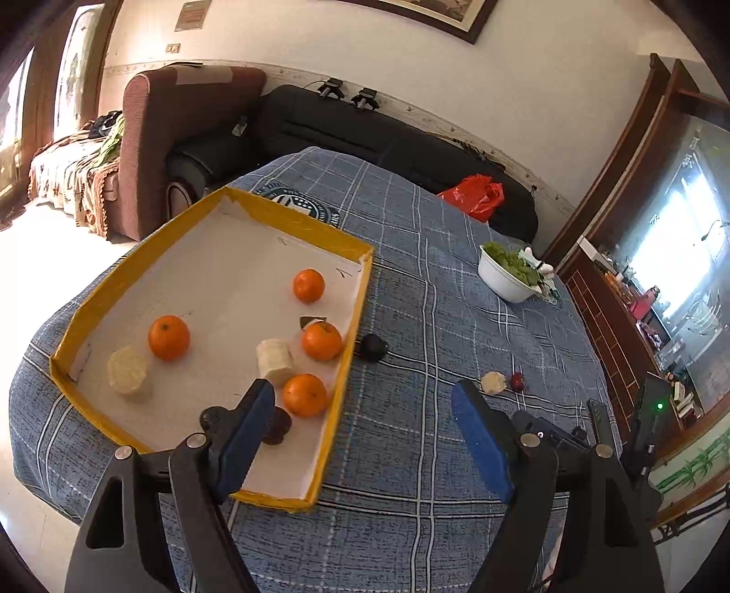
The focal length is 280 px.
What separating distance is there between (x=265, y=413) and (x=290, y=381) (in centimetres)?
11.2

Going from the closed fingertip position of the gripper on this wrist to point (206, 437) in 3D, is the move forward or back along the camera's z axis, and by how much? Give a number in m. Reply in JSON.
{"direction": "back", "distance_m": 0.060}

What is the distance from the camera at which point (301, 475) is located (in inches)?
7.09

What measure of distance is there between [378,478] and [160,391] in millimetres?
194

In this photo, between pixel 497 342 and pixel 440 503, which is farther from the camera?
pixel 497 342

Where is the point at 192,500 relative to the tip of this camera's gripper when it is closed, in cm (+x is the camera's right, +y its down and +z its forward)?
(-4.1, 1.2, -8.4)

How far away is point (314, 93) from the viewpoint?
4.217ft

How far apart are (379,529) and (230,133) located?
5.571 ft

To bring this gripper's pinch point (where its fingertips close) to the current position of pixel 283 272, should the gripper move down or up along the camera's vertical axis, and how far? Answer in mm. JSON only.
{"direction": "up", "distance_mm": 76}

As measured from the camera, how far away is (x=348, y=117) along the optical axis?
1.309 m

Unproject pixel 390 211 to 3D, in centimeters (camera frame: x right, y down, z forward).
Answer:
(5.8, -20.6, 58.2)

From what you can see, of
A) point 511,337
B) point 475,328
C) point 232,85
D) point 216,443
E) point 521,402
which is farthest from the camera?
point 232,85

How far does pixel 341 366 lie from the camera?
0.243 m

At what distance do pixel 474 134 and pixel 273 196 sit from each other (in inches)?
62.52

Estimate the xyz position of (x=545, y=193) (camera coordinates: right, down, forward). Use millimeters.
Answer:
(1275, -793, 1541)

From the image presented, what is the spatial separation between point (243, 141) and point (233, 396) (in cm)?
151.5

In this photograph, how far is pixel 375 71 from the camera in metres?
1.263

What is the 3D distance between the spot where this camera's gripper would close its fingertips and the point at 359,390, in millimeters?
134

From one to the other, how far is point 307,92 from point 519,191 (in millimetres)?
1411

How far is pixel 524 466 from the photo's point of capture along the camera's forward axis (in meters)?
0.061

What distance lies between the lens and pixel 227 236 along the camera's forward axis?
0.318 metres

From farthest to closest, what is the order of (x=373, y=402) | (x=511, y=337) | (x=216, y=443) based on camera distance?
(x=511, y=337) > (x=373, y=402) > (x=216, y=443)

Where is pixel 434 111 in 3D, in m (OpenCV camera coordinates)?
(0.435, -1.207, 1.384)

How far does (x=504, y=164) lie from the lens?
1.497 m

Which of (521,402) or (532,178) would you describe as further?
(532,178)

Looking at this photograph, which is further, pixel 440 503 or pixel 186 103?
pixel 186 103

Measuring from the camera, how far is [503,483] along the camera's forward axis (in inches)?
2.37
